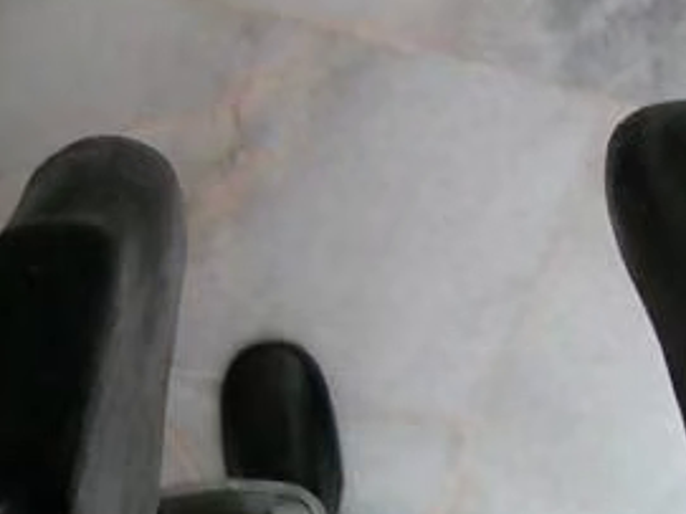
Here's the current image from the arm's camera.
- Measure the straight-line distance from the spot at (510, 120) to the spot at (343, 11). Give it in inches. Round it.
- They're about 5 inches apart.
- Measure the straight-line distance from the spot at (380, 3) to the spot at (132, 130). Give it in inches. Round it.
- They're about 7 inches apart.
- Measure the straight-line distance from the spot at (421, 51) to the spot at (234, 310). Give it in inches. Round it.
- They're about 8 inches apart.
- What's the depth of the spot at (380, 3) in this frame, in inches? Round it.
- I'd estimate 26 inches.
